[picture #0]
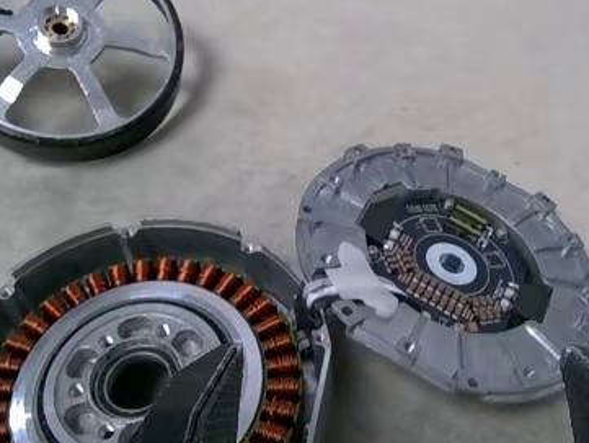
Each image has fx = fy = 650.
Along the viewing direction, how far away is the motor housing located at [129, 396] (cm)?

roughly 15.2 centimeters

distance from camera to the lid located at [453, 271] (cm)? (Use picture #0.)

roughly 17.4 centimeters

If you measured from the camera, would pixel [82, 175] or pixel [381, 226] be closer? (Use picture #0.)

pixel [381, 226]

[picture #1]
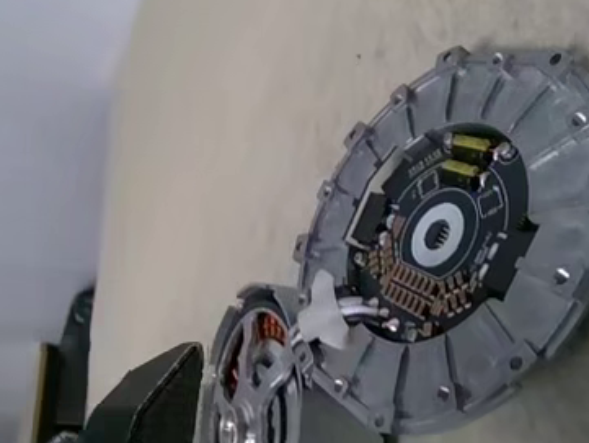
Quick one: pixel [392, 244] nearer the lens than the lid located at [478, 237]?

no

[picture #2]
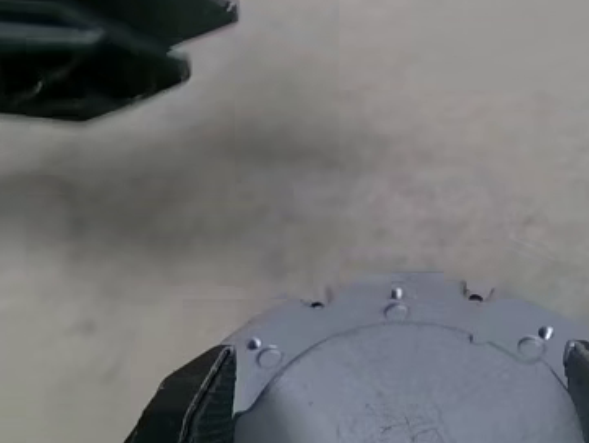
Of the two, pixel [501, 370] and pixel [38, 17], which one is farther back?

pixel [38, 17]

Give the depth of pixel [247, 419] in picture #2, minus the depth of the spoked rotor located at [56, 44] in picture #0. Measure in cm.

-12.3 centimeters

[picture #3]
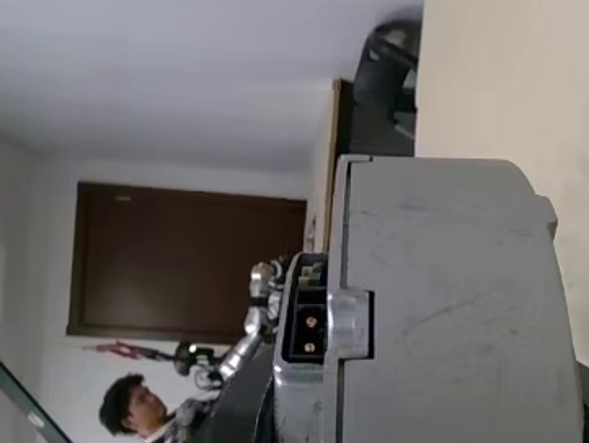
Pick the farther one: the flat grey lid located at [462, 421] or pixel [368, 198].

pixel [368, 198]

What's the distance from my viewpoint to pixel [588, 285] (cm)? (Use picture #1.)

roughly 10.3 centimeters

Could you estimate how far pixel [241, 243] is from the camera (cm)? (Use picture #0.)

roughly 16.8 centimeters

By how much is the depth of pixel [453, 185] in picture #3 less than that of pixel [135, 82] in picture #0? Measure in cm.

16.4 centimeters

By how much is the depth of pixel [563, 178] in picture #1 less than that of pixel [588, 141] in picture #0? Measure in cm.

11.4 centimeters

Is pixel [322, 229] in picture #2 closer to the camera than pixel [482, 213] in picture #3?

no

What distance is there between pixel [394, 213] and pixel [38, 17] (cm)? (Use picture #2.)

roughly 11.1 centimeters

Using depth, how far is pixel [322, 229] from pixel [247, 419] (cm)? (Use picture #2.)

roughly 10.6 centimeters

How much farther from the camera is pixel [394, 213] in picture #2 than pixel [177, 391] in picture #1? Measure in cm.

10.7 centimeters

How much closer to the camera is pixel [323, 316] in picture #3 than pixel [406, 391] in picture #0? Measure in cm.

8.2 centimeters

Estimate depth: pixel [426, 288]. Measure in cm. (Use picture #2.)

roughly 11.9 centimeters

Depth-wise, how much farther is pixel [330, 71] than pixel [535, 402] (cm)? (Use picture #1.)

roughly 11.7 centimeters

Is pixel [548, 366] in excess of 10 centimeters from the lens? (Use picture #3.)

no

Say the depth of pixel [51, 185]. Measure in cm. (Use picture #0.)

roughly 22.0 centimeters

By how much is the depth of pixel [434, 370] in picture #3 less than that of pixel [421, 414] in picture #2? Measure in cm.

3.1 centimeters

